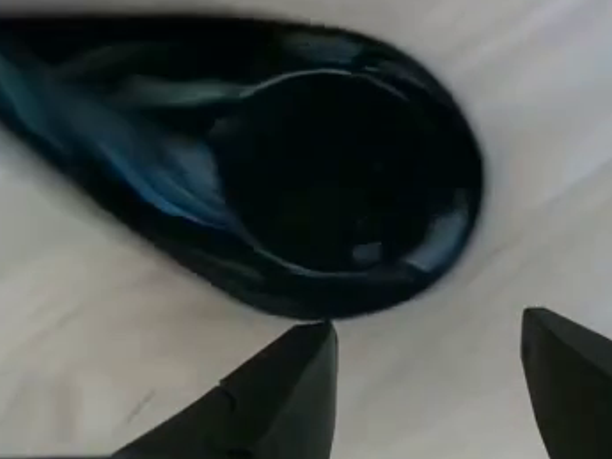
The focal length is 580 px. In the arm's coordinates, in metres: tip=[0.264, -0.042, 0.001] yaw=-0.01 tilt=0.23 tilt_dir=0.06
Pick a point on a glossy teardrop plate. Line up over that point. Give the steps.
Glossy teardrop plate: pixel (265, 171)
Spot straight below the gripper: (407, 302)
Gap right in the image ≈ -0.027 m
Gap up in the image ≈ 0.030 m
Image right, in the arm's axes = (cos(yaw), sin(yaw)) = (cos(-0.01), sin(-0.01)) = (1.000, -0.010)
Image up, in the arm's axes = (-sin(yaw), cos(yaw)) = (0.010, 1.000)
Move = gap right × image right + gap up × image up = -0.027 × (1.000, -0.010) + 0.030 × (0.010, 1.000) = (-0.027, 0.030) m
Target = tip + move = (0.264, -0.042) + (-0.027, 0.030) = (0.237, -0.012) m
Distance to move = √((-0.027)² + 0.030²) = 0.040 m
Lined up before moving (within 0.02 m)? 0.040 ≥ 0.02, so no
